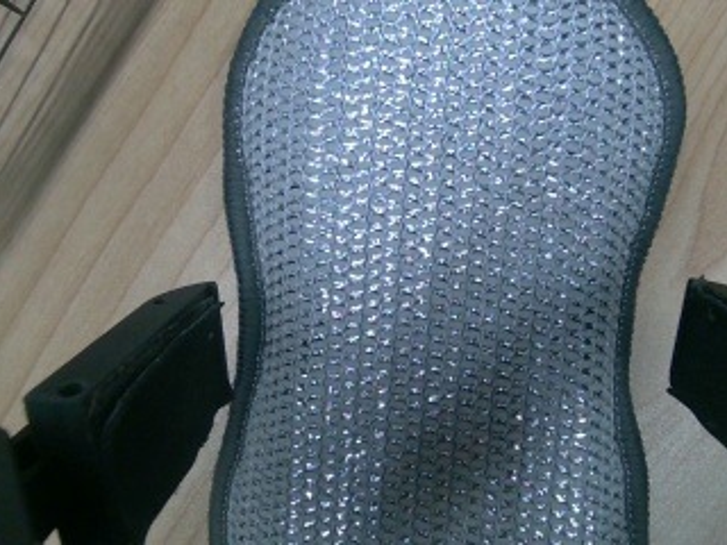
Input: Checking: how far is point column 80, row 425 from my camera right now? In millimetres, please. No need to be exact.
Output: 59
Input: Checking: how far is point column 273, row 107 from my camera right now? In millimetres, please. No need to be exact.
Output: 77
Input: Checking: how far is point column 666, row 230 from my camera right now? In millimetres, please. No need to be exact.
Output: 114
